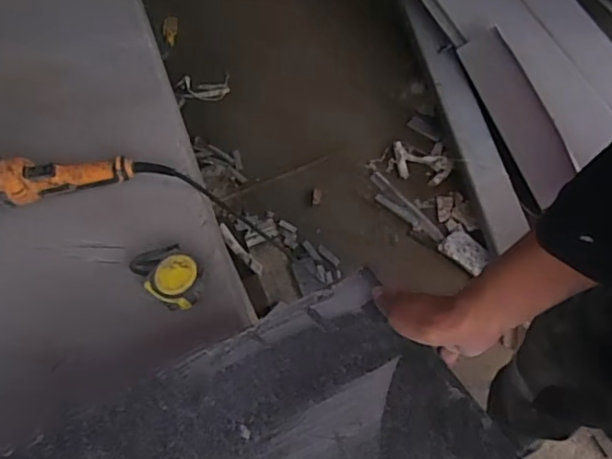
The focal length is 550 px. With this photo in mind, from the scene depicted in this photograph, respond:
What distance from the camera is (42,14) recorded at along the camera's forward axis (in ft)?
3.37

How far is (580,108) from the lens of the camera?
1599 mm

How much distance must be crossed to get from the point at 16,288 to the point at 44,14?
57.1cm

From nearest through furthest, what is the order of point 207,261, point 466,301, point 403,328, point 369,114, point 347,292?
point 466,301 < point 403,328 < point 347,292 < point 207,261 < point 369,114

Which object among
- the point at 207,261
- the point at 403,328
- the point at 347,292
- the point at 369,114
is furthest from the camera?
the point at 369,114

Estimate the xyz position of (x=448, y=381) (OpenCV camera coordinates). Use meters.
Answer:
(0.153, 0.163, 0.586)

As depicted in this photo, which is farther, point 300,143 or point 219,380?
point 300,143

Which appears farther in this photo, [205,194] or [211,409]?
[205,194]

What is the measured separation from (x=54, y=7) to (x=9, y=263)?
54.7 centimetres

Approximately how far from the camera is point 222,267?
694 millimetres

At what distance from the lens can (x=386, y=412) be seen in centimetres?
54.7

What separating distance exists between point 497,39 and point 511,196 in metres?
0.52

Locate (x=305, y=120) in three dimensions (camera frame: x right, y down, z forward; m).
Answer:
(-0.001, -0.362, 1.828)

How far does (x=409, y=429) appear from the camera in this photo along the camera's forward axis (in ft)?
1.78

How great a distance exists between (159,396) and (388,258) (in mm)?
1079

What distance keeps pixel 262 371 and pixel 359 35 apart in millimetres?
1683

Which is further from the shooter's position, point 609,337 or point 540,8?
point 540,8

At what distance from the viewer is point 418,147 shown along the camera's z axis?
170.2 centimetres

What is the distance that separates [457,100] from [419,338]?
1.29 metres

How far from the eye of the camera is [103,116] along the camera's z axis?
0.82 meters

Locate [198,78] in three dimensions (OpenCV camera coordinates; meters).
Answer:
(-0.368, -0.517, 1.906)

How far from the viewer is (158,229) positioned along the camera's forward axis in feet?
2.37

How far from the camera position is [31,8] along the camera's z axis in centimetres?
102.5
